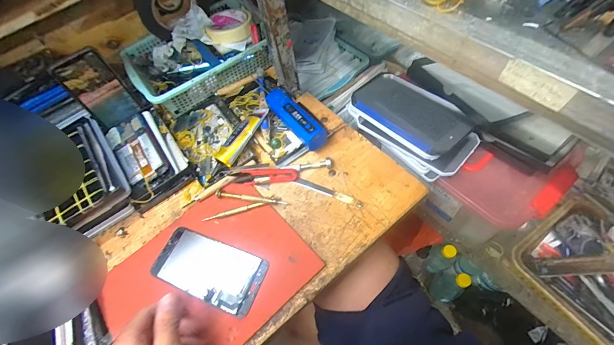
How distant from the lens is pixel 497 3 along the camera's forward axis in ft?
0.84

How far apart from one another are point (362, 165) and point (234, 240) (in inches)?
8.70

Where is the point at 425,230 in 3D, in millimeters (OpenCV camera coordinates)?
(274, 134, 680)

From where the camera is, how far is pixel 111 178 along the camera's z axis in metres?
0.39

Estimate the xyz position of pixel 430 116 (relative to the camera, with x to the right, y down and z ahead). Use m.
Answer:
(0.186, -0.085, 0.442)

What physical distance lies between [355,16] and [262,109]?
0.23 m

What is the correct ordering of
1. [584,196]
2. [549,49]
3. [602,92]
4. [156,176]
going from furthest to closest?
1. [584,196]
2. [156,176]
3. [549,49]
4. [602,92]

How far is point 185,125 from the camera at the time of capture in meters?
0.52

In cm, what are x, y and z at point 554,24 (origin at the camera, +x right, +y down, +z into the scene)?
(19.7, -11.8, 23.4)

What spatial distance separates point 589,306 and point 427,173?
0.29 metres

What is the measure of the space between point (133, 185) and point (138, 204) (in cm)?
3.0

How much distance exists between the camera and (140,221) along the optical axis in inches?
17.73

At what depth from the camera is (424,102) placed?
0.46 m

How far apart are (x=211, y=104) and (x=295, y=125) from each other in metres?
0.20

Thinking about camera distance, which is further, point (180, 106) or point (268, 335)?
point (180, 106)

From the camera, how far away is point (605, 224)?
0.47 meters

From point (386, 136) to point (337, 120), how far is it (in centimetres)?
8.6

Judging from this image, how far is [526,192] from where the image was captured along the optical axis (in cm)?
42.9

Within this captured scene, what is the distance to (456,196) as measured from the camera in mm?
452

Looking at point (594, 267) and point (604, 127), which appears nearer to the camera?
point (604, 127)

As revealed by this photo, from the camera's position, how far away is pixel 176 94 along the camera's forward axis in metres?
0.49

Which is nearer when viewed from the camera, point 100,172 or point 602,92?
point 602,92

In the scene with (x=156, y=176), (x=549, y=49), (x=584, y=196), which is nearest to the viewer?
(x=549, y=49)
